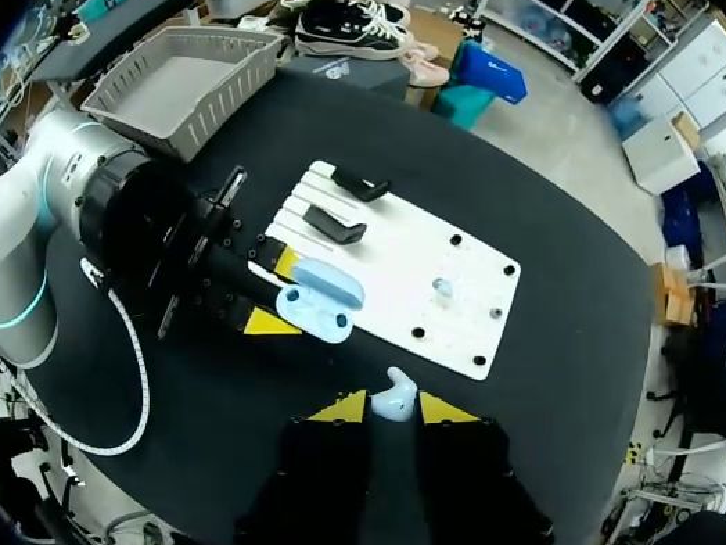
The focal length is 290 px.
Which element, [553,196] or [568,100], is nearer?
[553,196]

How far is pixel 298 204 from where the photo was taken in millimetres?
332

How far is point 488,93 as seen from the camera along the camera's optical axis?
1061 millimetres

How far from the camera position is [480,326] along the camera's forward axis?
316 millimetres

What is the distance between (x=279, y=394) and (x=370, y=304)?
0.458 ft

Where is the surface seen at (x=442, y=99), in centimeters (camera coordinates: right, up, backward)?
(31.0, 72.5, -102.8)

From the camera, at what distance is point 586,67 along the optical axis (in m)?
1.63

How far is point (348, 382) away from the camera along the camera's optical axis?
29.4cm

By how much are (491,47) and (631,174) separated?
1.67 m

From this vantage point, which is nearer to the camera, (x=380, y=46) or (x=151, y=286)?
(x=151, y=286)

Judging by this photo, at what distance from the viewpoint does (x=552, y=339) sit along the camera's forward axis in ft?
1.08

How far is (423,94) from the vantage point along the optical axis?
3.150 ft

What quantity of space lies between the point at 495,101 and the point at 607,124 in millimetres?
1477

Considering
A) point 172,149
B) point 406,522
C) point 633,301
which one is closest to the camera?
point 406,522

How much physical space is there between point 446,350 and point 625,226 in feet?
6.77

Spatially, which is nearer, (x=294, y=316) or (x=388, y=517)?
(x=294, y=316)

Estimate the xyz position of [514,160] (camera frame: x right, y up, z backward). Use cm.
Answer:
(24.2, 18.7, -40.5)

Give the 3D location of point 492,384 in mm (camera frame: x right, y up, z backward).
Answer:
(153, -135, -307)

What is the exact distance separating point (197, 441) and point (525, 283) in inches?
17.99

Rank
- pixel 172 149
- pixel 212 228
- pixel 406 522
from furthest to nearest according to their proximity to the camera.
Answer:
pixel 172 149
pixel 406 522
pixel 212 228

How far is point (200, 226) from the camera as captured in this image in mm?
177

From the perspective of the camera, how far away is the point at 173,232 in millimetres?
163

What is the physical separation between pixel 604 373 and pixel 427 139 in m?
0.46
